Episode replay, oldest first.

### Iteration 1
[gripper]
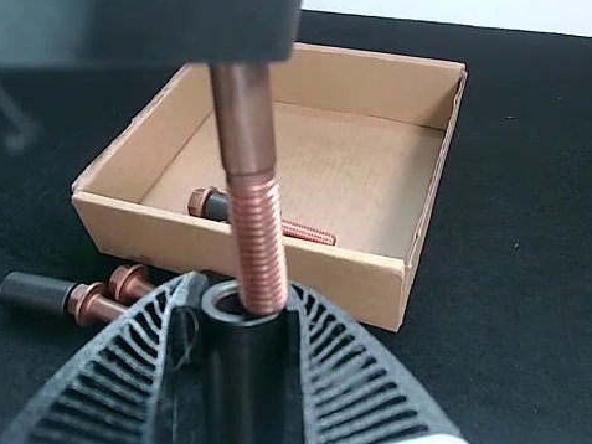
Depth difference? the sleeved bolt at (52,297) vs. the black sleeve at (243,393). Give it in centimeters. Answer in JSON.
{"value_cm": 12.7}

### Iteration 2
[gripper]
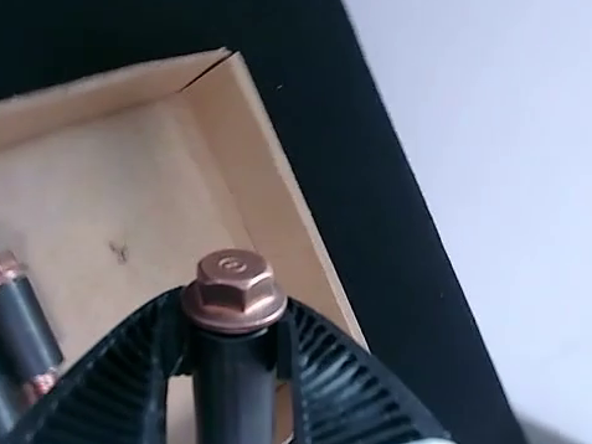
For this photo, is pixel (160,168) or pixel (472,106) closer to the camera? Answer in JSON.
{"value": "pixel (160,168)"}
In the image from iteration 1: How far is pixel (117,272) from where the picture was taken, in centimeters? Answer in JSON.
{"value_cm": 25.4}
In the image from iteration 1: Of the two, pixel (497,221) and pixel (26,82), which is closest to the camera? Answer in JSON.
{"value": "pixel (497,221)"}

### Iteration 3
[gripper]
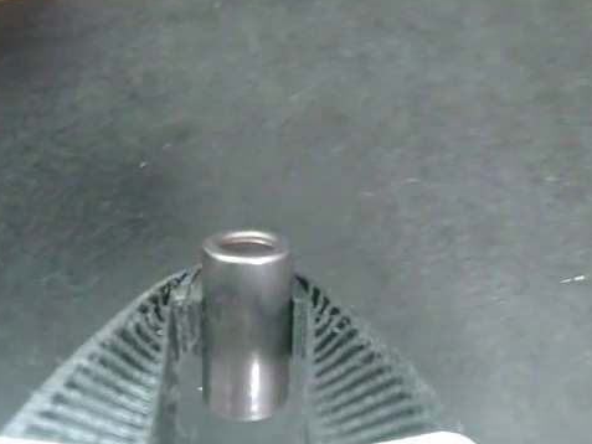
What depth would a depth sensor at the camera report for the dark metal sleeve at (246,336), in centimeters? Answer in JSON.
{"value_cm": 11.8}
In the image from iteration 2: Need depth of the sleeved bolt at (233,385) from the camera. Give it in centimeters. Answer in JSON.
{"value_cm": 12.0}
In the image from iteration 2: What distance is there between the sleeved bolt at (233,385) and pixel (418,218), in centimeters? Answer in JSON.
{"value_cm": 25.7}
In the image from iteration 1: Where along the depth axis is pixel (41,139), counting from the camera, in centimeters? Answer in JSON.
{"value_cm": 35.7}
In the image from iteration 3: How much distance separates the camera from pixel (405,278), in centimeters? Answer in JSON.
{"value_cm": 19.3}
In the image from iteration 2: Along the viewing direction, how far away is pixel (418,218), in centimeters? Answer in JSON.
{"value_cm": 35.7}
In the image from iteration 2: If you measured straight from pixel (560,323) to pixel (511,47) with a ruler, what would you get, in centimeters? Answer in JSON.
{"value_cm": 16.6}
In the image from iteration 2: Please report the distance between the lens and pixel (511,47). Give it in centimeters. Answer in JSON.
{"value_cm": 30.1}
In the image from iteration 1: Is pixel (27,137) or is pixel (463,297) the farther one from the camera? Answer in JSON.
{"value": "pixel (27,137)"}
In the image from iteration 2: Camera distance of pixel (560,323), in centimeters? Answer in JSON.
{"value_cm": 34.6}
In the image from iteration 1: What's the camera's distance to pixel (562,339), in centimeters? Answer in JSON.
{"value_cm": 23.9}
